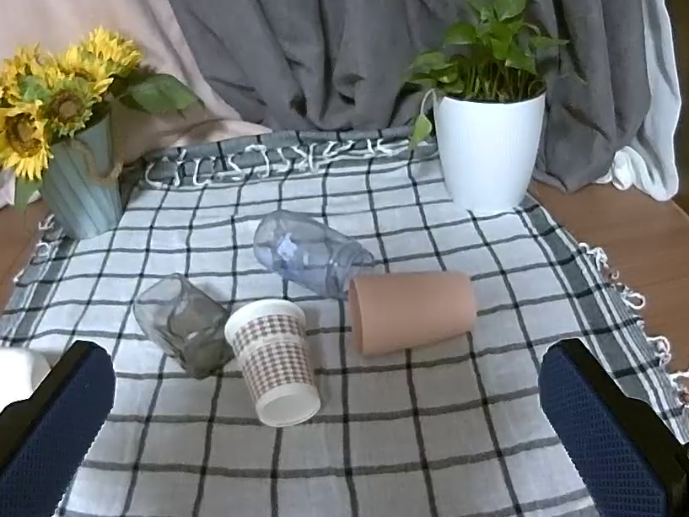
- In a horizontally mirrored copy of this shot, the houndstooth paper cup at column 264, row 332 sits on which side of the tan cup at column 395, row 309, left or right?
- right
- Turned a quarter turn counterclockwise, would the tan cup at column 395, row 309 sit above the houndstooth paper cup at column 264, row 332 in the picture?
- yes
